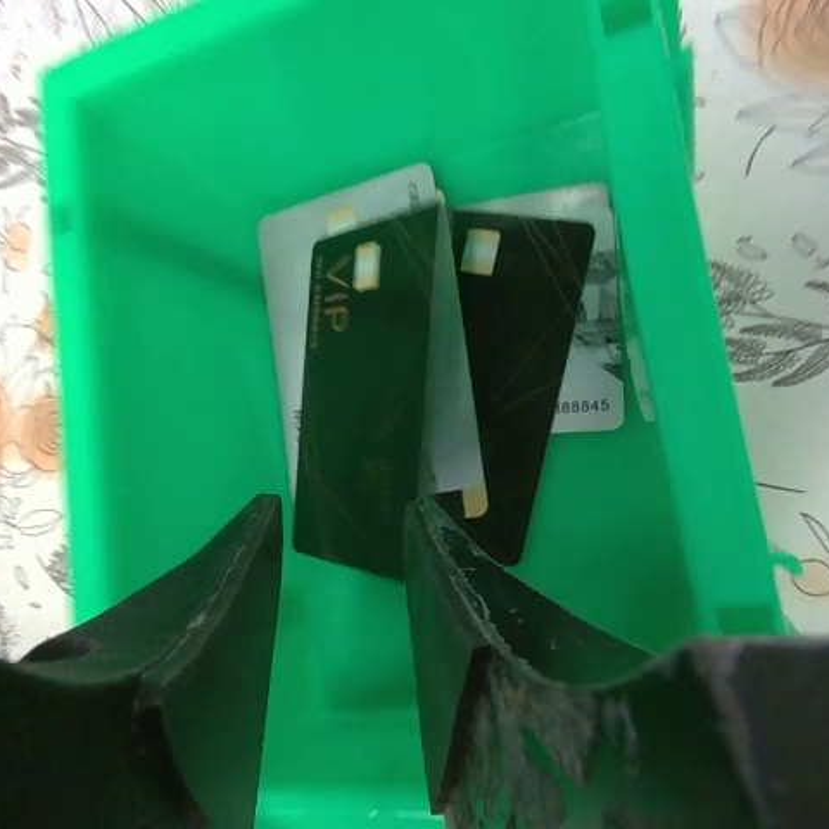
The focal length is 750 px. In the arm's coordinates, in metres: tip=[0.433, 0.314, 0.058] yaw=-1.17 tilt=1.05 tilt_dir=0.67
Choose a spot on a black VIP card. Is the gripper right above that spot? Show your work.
Black VIP card: pixel (367, 415)
Where the gripper would land: (429, 512)
Gap right in the picture ≈ -0.009 m
Gap up in the picture ≈ 0.025 m
Picture right, in the arm's axes = (cos(yaw), sin(yaw)) = (cos(-1.17), sin(-1.17)) = (0.390, -0.921)
Picture up, in the arm's axes = (-sin(yaw), cos(yaw)) = (0.921, 0.390)
Move = gap right · picture right + gap up · picture up = -0.009 · (0.390, -0.921) + 0.025 · (0.921, 0.390) = (0.020, 0.018) m
New position = tip + move = (0.433, 0.314) + (0.020, 0.018) = (0.453, 0.332) m
Length of the move = √(0.020² + 0.018²) = 0.027 m
Lined up (within 0.02 m)? 0.027 ≥ 0.02, so no
